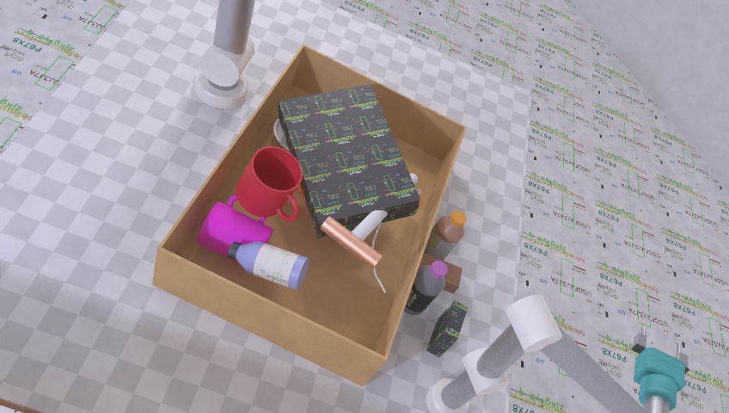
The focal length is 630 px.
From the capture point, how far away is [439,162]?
1.471 meters

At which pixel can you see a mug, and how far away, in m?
[231,228], 1.094 m

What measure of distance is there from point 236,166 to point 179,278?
1.037 ft

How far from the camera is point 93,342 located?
992 millimetres

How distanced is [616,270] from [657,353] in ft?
5.099

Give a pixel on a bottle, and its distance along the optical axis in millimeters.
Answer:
(445, 235), 1232 millimeters

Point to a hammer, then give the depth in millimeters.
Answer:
(358, 234), 1056 millimeters

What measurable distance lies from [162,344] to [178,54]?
2.229ft

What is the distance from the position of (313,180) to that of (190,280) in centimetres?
28.6

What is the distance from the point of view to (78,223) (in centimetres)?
109.8

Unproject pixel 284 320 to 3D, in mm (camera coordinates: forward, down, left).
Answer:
(1018, 183, 128)

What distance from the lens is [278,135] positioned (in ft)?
4.389

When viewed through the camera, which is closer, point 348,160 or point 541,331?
point 541,331

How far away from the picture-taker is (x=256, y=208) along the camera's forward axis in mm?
1104

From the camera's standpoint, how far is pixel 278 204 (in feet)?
3.606

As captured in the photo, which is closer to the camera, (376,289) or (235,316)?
(235,316)

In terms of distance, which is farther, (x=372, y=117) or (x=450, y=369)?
(x=372, y=117)

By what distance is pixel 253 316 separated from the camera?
1.042m

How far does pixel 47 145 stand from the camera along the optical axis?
116.5 centimetres

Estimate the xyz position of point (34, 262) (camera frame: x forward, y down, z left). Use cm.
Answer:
(103.3, 9.2, 53.7)
